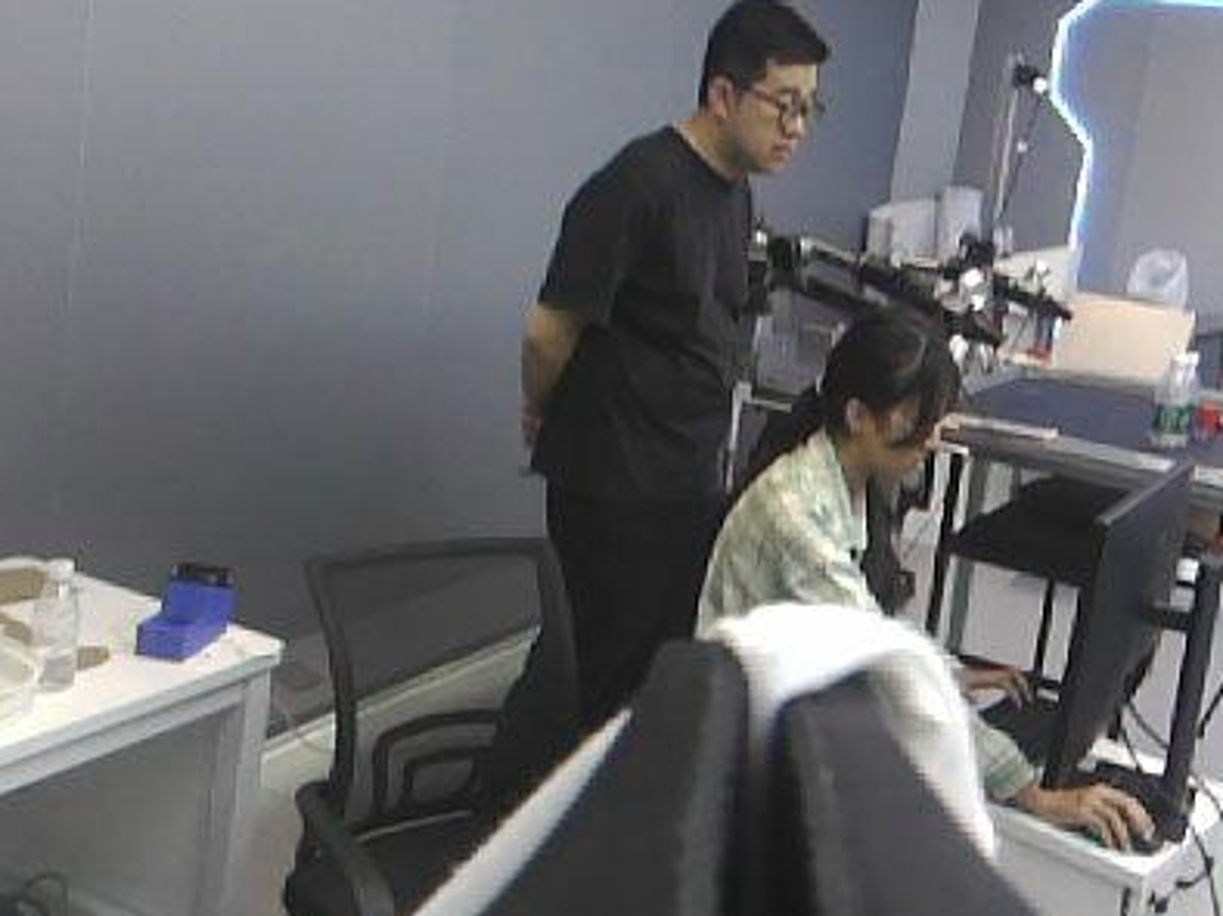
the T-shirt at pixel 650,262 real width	0.3 meters.
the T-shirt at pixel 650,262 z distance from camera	2.2 meters.
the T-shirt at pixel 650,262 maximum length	0.5 meters.
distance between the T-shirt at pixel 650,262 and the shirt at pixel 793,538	0.5 meters.
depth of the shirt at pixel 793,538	2.0 meters.
